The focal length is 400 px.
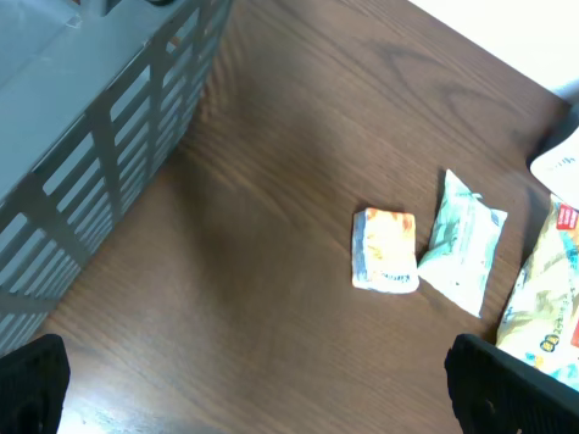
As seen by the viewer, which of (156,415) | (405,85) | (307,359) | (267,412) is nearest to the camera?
(156,415)

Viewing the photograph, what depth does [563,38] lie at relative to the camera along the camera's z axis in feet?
1.598

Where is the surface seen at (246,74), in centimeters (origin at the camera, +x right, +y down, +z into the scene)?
(-4.6, -14.9, 41.4)

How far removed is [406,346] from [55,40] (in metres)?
0.374

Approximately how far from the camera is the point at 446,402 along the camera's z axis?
37.6 centimetres

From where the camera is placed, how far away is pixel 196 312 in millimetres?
331

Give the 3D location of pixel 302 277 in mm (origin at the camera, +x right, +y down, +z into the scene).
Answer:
(11, 56, 369)

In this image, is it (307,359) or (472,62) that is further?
(472,62)

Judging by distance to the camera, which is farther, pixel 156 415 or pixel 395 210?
pixel 395 210

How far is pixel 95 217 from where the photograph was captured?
8.37 inches

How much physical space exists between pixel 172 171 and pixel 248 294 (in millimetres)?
132

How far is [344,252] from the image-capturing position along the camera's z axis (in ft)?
1.274

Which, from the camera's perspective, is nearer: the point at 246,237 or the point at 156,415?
the point at 156,415

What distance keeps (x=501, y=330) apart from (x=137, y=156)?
376 millimetres

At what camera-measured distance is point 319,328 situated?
36.0 cm

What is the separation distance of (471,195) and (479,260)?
0.069 m

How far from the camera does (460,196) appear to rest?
0.415 metres

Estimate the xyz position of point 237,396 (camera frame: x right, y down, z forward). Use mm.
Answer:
(-44, 148, 322)

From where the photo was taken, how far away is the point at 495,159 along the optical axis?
1.579 ft

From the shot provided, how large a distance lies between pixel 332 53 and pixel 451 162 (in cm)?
18.3

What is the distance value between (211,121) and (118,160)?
8.31 inches

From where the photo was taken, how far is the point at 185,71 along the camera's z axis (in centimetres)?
20.1

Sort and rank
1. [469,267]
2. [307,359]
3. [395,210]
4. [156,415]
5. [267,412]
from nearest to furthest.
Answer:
[156,415], [267,412], [307,359], [469,267], [395,210]
